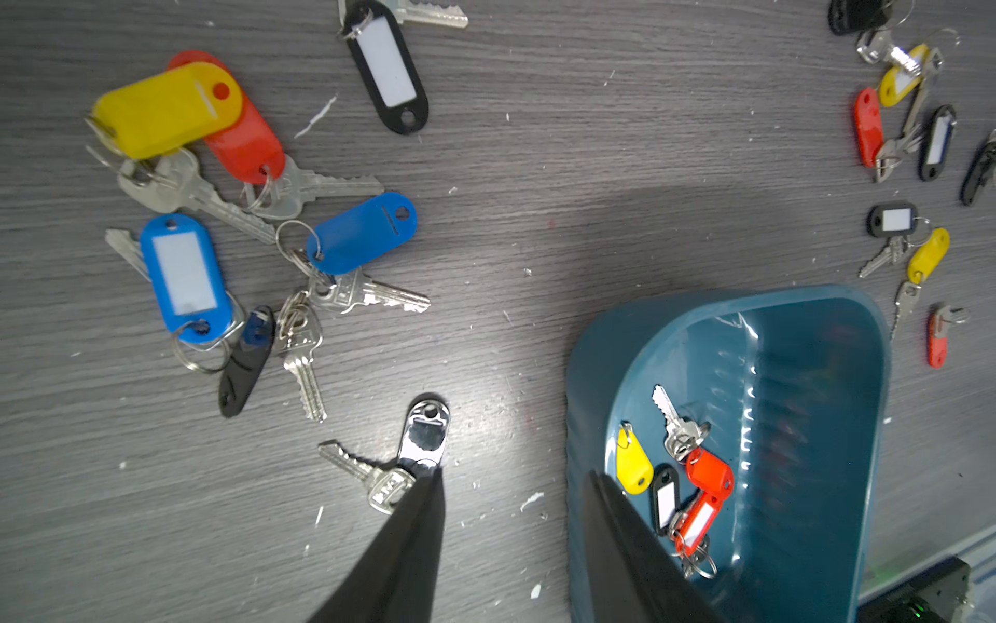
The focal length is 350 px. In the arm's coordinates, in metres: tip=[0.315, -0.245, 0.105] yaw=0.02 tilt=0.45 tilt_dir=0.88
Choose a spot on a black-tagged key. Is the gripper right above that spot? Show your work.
Black-tagged key: pixel (250, 355)
Spot straight below the gripper: (453, 381)
Gap right in the image ≈ -0.084 m
Gap up in the image ≈ 0.024 m
Image right, in the arm's axes = (cos(yaw), sin(yaw)) = (cos(0.02), sin(0.02)) = (1.000, 0.020)
Image up, in the arm's axes = (-sin(yaw), cos(yaw)) = (-0.020, 1.000)
Move = gap right * image right + gap up * image up = -0.084 * (1.000, 0.020) + 0.024 * (-0.020, 1.000) = (-0.084, 0.022) m
Target = tip + move = (0.315, -0.245) + (-0.084, 0.022) = (0.231, -0.223) m
Distance to move = sqrt((-0.084)^2 + 0.022^2) = 0.087 m
Lined up (within 0.02 m)? 0.087 >= 0.02, so no
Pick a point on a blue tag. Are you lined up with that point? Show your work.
Blue tag: pixel (375, 228)
Spot straight below the gripper: (453, 381)
Gap right in the image ≈ -0.035 m
Gap up in the image ≈ 0.073 m
Image right, in the arm's axes = (cos(yaw), sin(yaw)) = (cos(0.02), sin(0.02)) = (1.000, 0.020)
Image up, in the arm's axes = (-sin(yaw), cos(yaw)) = (-0.020, 1.000)
Move = gap right * image right + gap up * image up = -0.035 * (1.000, 0.020) + 0.073 * (-0.020, 1.000) = (-0.036, 0.072) m
Target = tip + move = (0.315, -0.245) + (-0.036, 0.072) = (0.279, -0.173) m
Distance to move = sqrt((-0.036)^2 + 0.072^2) = 0.080 m
Lined up (within 0.02 m)? 0.080 >= 0.02, so no
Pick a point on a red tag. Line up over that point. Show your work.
Red tag: pixel (247, 148)
Spot straight below the gripper: (453, 381)
Gap right in the image ≈ -0.080 m
Gap up in the image ≈ 0.101 m
Image right, in the arm's axes = (cos(yaw), sin(yaw)) = (cos(0.02), sin(0.02)) = (1.000, 0.020)
Image up, in the arm's axes = (-sin(yaw), cos(yaw)) = (-0.020, 1.000)
Move = gap right * image right + gap up * image up = -0.080 * (1.000, 0.020) + 0.101 * (-0.020, 1.000) = (-0.082, 0.099) m
Target = tip + move = (0.315, -0.245) + (-0.082, 0.099) = (0.233, -0.146) m
Distance to move = sqrt((-0.082)^2 + 0.099^2) = 0.129 m
Lined up before the move (within 0.02 m)? 0.129 >= 0.02, so no
